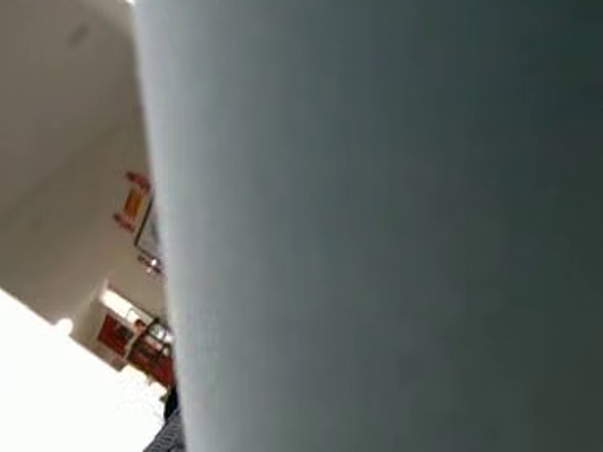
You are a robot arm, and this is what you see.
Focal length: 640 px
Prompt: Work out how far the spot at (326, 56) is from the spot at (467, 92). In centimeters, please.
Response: 0.8 cm

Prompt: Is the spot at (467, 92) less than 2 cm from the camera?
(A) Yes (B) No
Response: (B) No

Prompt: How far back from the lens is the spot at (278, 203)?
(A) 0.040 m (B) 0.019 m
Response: (A) 0.040 m

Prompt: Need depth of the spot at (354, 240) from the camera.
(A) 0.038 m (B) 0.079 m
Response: (A) 0.038 m

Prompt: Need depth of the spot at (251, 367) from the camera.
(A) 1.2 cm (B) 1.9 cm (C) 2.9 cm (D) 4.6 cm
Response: (D) 4.6 cm

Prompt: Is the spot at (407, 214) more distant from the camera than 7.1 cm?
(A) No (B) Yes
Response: (A) No

